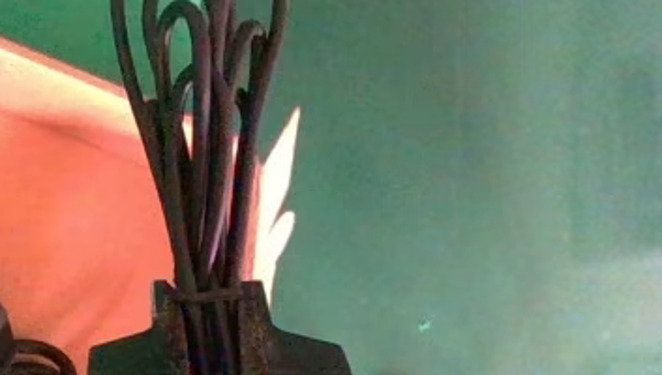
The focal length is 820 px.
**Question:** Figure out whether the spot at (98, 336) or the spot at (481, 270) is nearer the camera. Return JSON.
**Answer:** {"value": "spot at (98, 336)"}

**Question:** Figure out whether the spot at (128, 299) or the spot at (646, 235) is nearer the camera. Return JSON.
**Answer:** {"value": "spot at (128, 299)"}

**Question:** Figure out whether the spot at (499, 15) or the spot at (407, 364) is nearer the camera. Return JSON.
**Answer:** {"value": "spot at (407, 364)"}

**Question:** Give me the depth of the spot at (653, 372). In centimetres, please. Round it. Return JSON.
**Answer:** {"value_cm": 219}

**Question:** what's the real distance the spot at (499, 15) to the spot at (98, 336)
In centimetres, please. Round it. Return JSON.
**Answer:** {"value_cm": 164}

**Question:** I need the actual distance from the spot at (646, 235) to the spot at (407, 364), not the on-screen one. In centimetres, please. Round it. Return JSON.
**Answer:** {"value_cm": 104}

